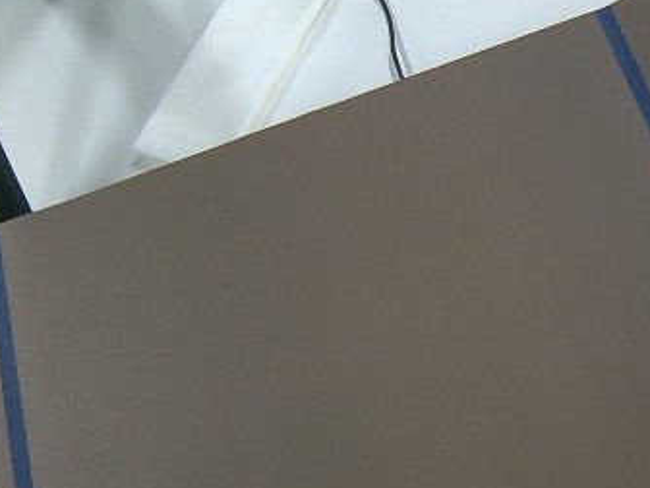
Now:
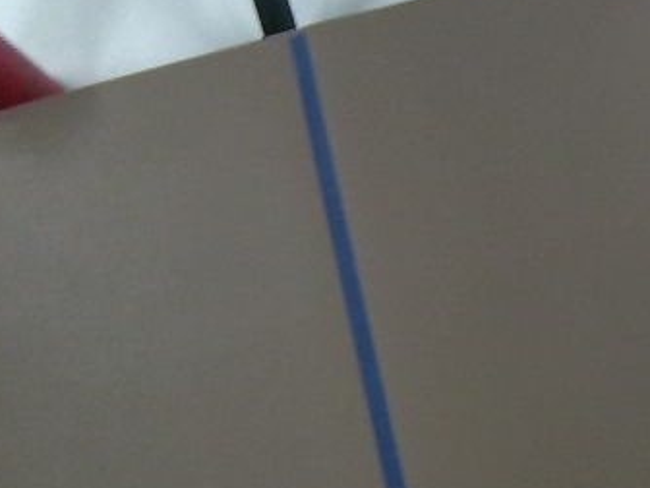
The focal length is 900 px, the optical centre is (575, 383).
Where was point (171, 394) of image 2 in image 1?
out of view
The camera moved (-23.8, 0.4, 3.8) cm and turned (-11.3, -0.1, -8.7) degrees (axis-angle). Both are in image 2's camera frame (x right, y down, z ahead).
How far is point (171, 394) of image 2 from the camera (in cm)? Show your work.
Match in image 1: out of view, so can't triangulate
Estimated depth ≈ 43.9 cm
